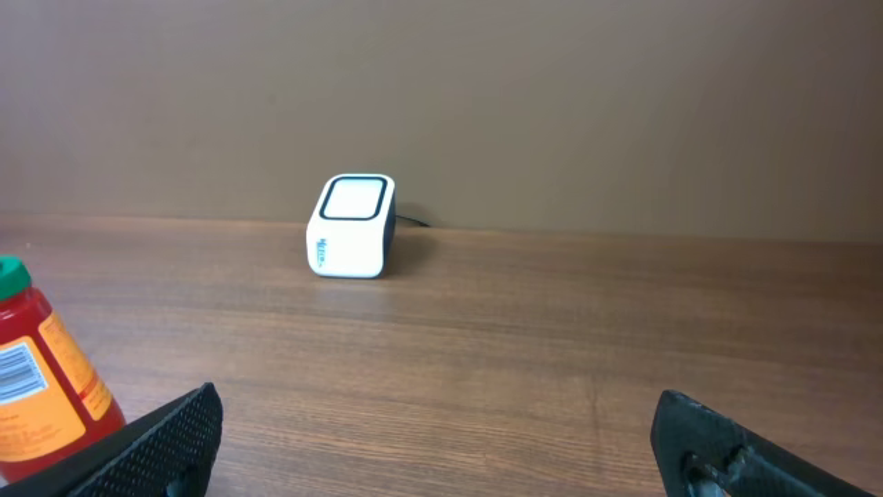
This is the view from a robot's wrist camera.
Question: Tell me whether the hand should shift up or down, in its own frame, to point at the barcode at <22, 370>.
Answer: down

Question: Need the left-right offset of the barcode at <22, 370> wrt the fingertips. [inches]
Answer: left by 8.6 in

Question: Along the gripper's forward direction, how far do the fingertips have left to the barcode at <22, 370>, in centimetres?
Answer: 11.3 cm

